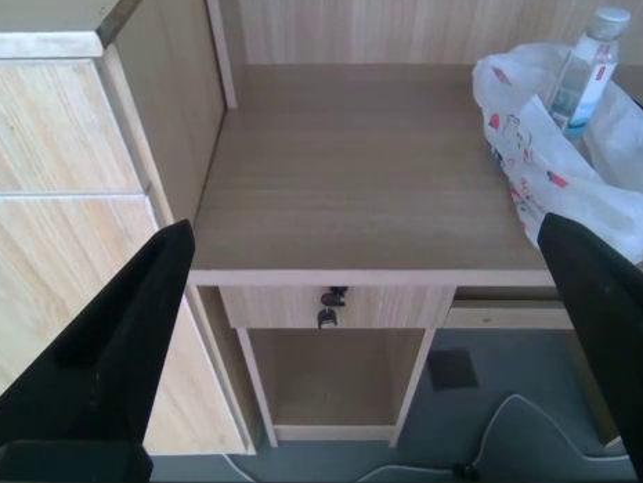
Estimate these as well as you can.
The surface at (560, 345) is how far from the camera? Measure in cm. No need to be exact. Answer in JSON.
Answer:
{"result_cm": 121}
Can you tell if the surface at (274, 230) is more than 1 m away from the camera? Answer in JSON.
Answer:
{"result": false}
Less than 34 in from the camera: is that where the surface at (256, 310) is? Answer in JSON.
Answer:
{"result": true}
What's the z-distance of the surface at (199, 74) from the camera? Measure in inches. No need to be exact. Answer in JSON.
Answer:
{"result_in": 23}
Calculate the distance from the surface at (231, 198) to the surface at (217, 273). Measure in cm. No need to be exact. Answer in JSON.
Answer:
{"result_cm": 12}
